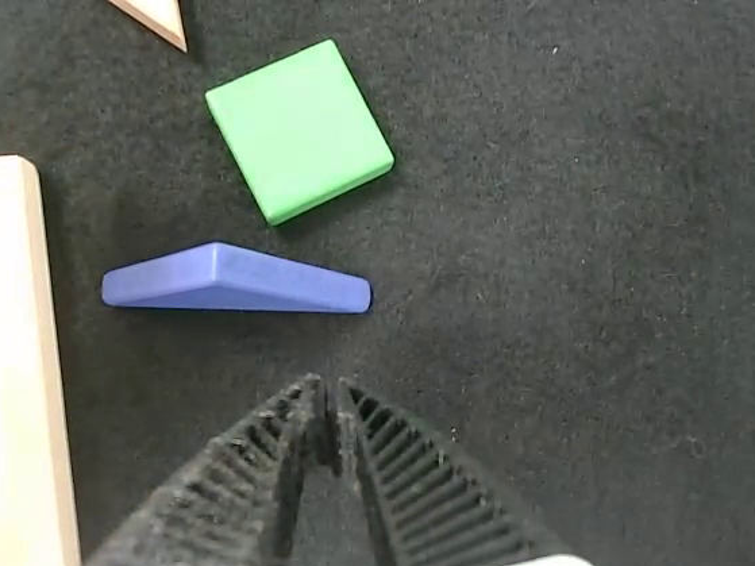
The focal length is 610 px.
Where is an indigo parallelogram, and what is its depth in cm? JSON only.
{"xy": [235, 278], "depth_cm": 13.0}
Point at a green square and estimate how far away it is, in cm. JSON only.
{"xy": [299, 129], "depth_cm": 15.6}
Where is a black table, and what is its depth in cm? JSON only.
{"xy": [601, 269], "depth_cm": 17.0}
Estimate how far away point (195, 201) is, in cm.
16.3
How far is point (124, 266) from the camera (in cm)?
16.0
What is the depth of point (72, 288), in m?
0.158
